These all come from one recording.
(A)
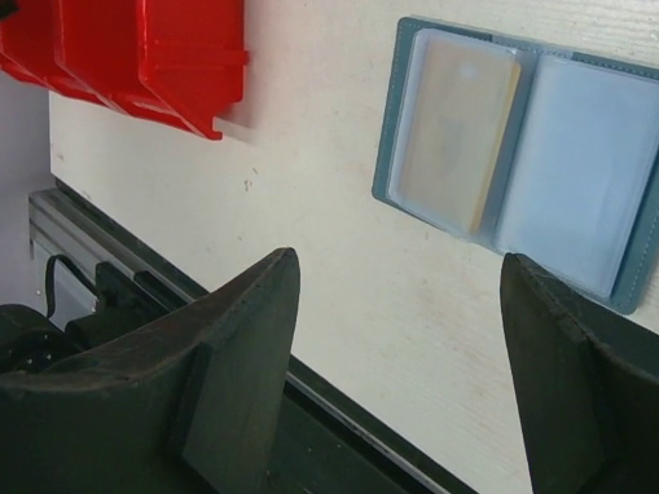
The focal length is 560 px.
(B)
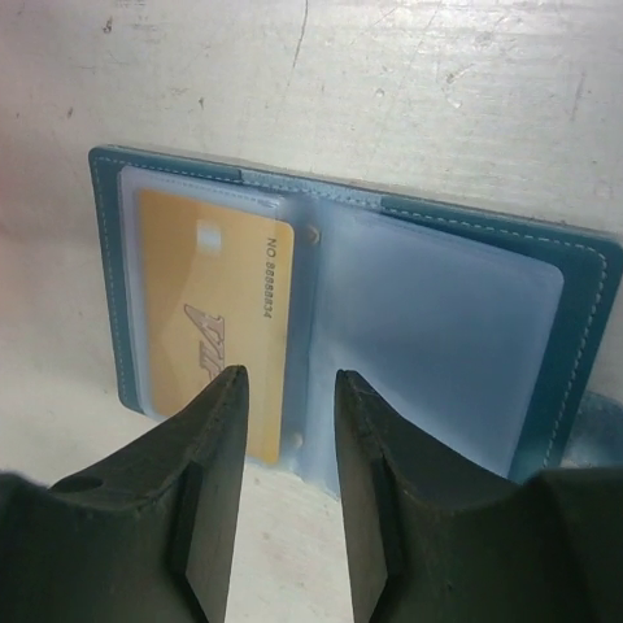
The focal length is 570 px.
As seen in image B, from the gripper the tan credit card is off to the left.
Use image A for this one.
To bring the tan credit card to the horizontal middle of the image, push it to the left.
